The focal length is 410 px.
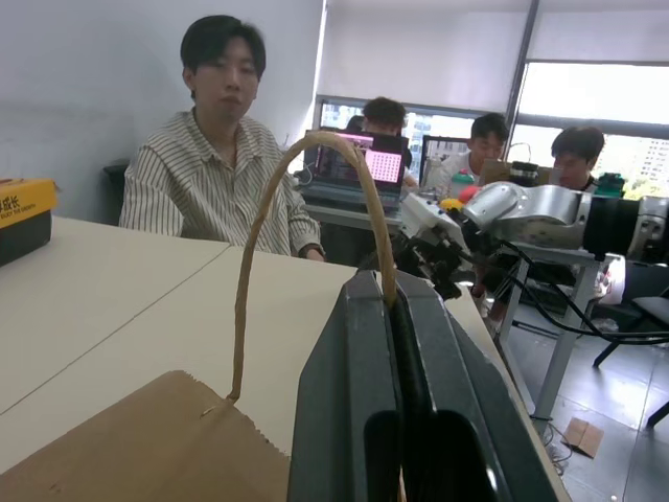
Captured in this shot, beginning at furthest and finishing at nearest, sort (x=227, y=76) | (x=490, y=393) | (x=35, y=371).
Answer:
(x=227, y=76), (x=35, y=371), (x=490, y=393)

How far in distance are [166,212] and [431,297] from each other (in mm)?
972

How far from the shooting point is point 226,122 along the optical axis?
3.238 ft

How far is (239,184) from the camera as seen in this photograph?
1048 mm

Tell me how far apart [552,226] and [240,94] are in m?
0.778

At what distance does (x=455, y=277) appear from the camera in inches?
17.76

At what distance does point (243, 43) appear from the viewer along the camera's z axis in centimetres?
93.7

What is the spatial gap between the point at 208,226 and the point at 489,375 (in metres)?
1.001

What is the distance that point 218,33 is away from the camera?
0.914 meters

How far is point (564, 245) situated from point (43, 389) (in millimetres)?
500

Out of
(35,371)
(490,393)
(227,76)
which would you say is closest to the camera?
(490,393)

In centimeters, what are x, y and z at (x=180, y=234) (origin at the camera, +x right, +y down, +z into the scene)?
(-35.5, -4.1, 96.8)

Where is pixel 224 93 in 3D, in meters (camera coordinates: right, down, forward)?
(-0.249, -0.367, 0.951)

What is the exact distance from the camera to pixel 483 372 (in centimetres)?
6.5

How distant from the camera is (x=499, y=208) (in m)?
0.444

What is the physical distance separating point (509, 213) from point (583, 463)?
4.084 ft

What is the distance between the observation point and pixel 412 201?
1.587 feet

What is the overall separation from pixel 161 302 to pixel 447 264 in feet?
1.125

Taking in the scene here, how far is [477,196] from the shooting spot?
0.473m

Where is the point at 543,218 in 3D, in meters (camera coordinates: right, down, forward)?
(0.212, -0.035, 0.412)

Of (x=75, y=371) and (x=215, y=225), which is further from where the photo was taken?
(x=215, y=225)

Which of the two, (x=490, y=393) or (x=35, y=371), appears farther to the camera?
(x=35, y=371)

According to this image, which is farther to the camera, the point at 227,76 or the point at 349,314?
the point at 227,76
